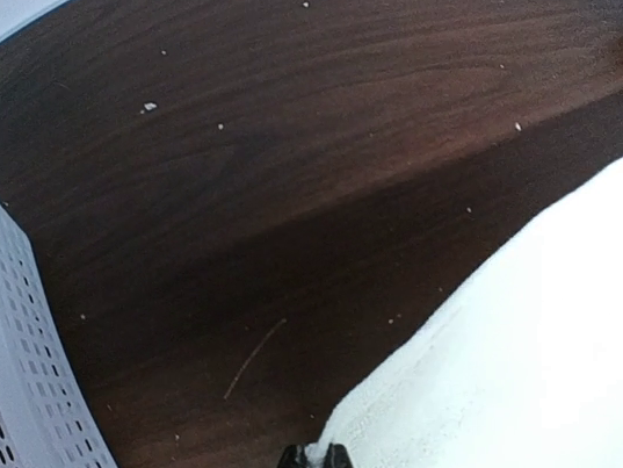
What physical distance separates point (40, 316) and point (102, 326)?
39 mm

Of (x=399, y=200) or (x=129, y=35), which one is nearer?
(x=399, y=200)

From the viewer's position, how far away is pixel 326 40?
25.5cm

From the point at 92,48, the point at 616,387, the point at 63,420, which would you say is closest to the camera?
the point at 63,420

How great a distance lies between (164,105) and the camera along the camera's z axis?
0.787ft

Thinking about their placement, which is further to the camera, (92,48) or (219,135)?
(92,48)

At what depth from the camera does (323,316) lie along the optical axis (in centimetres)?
20.7

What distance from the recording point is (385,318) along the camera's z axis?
0.207 m

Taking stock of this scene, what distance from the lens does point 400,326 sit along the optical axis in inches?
8.10

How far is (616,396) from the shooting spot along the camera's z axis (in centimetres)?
19.6

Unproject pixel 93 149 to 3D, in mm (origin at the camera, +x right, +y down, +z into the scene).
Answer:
(-146, -59, 232)

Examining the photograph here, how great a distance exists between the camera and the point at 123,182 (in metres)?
0.225

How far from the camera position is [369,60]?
25.1cm

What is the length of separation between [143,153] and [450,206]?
0.635ft

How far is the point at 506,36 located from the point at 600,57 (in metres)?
0.105

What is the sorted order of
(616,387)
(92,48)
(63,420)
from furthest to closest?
1. (92,48)
2. (616,387)
3. (63,420)

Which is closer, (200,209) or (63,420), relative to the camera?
(63,420)

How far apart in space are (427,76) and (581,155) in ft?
0.423

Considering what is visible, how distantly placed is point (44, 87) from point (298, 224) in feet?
0.774

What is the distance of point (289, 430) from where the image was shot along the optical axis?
0.626 feet

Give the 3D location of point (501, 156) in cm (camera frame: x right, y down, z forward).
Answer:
(12.5, -5.3, 23.4)

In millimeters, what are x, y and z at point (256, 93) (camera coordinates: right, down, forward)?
(-35, -92, 242)

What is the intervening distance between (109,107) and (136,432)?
21.3 centimetres
